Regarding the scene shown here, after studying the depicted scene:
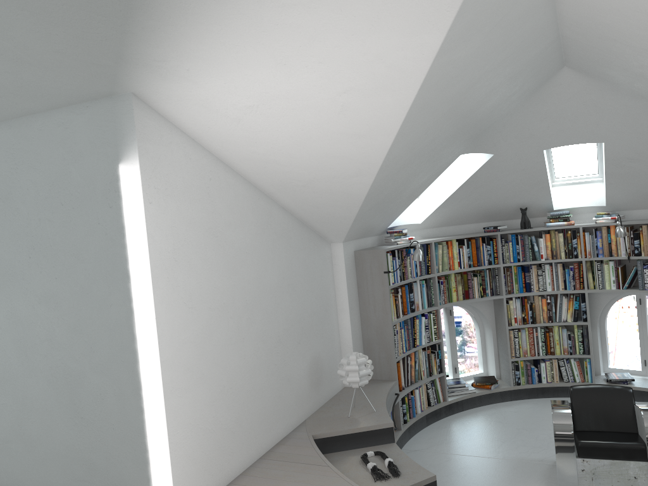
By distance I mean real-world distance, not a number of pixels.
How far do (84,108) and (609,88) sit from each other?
4.24m

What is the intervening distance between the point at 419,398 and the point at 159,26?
16.1 feet

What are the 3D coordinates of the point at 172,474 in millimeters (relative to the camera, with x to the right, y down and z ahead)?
(-911, 1495, 3372)

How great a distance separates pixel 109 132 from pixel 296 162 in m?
1.27

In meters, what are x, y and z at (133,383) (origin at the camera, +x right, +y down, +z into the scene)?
(-1.17, 0.97, 3.45)

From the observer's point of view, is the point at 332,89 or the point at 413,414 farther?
the point at 413,414

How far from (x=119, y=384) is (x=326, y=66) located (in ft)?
7.56

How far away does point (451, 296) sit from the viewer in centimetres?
664

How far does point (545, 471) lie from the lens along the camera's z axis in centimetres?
500

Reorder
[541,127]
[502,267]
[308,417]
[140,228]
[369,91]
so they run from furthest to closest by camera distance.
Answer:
1. [502,267]
2. [541,127]
3. [308,417]
4. [140,228]
5. [369,91]

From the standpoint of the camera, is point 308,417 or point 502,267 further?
point 502,267

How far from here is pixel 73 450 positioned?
3705mm

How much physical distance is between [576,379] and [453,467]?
237cm

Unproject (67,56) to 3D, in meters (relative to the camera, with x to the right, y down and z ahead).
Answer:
(-1.39, -0.92, 3.03)

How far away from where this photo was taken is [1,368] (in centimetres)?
396

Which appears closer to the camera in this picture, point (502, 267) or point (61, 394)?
point (61, 394)

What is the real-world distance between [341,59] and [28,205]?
2.35 m

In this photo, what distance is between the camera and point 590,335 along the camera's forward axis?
260 inches

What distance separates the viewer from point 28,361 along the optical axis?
3.84m

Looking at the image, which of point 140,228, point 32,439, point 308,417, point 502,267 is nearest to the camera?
point 140,228

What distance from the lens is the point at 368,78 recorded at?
3.00 m

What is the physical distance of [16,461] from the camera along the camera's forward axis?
3956mm

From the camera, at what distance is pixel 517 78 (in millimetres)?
4207
